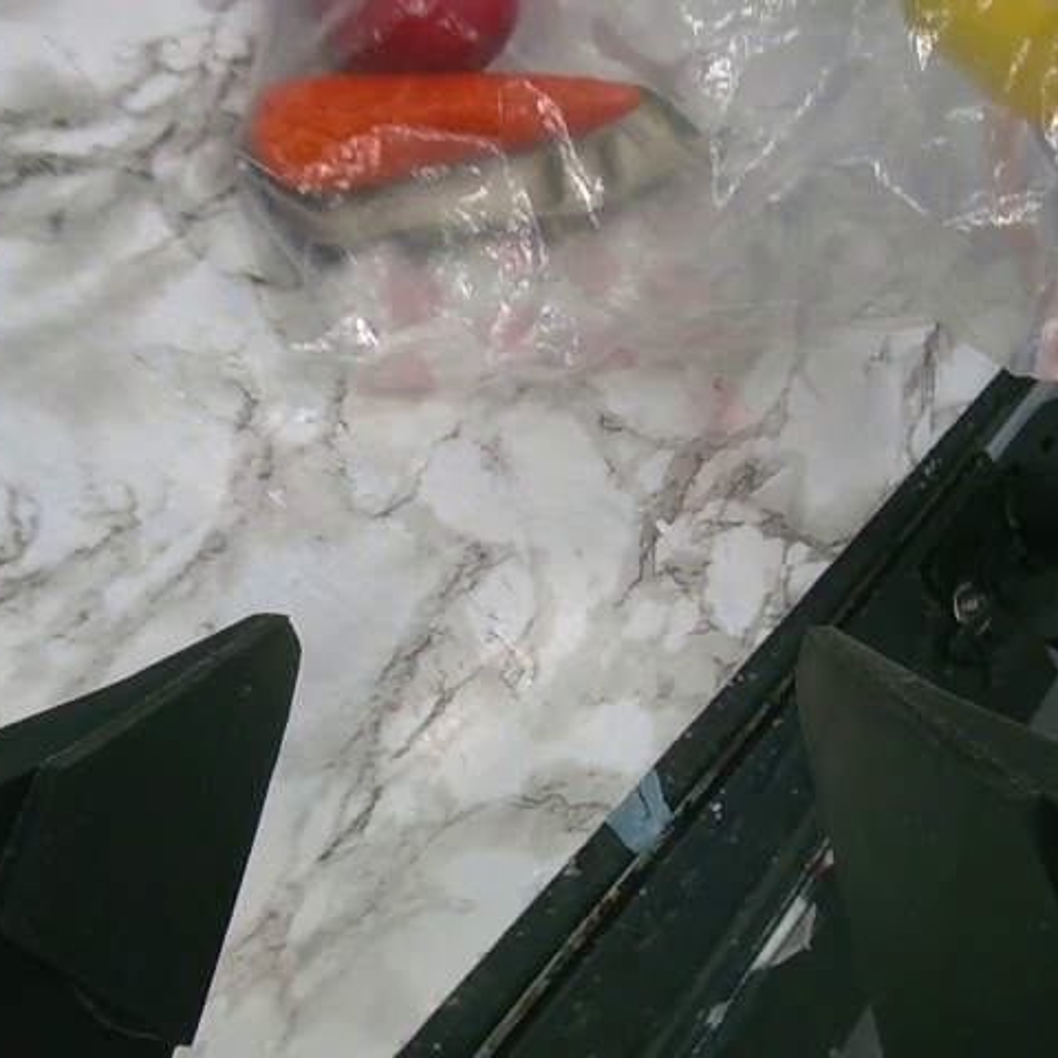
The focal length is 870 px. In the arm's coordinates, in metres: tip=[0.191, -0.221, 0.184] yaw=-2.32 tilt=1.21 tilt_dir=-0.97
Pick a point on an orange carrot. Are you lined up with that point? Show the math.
Orange carrot: at (331, 133)
Spot straight below the gripper: (306, 716)
Error right in the picture ≈ -0.018 m, after correcting for the viewing angle (in raw pixels, the point is right of the landing spot)
Error up in the picture ≈ 0.193 m
Picture right, in the arm's axes = (cos(yaw), sin(yaw)) = (cos(-2.32), sin(-2.32)) = (-0.681, -0.732)
Picture up, in the arm's axes = (-sin(yaw), cos(yaw)) = (0.732, -0.681)
Move = error right × picture right + error up × picture up = -0.018 × (-0.681, -0.732) + 0.193 × (0.732, -0.681) = (0.154, -0.118) m
New position = tip + move = (0.191, -0.221) + (0.154, -0.118) = (0.345, -0.339) m
Length of the move = √(0.154² + (-0.118)²) = 0.194 m
Lined up (within 0.02 m)? 0.194 ≥ 0.02, so no
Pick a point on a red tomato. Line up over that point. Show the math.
Red tomato: at (380, 34)
Spot straight below the gripper: (306, 716)
Error right in the picture ≈ -0.005 m, after correcting for the viewing angle (in raw pixels, the point is right of the landing spot)
Error up in the picture ≈ 0.242 m
Picture right, in the arm's axes = (cos(yaw), sin(yaw)) = (cos(-2.32), sin(-2.32)) = (-0.681, -0.732)
Picture up, in the arm's axes = (-sin(yaw), cos(yaw)) = (0.732, -0.681)
Move = error right × picture right + error up × picture up = -0.005 × (-0.681, -0.732) + 0.242 × (0.732, -0.681) = (0.181, -0.161) m
New position = tip + move = (0.191, -0.221) + (0.181, -0.161) = (0.372, -0.382) m
Length of the move = √(0.181² + (-0.161)²) = 0.242 m
Lined up before moving (within 0.02 m)? 0.242 ≥ 0.02, so no
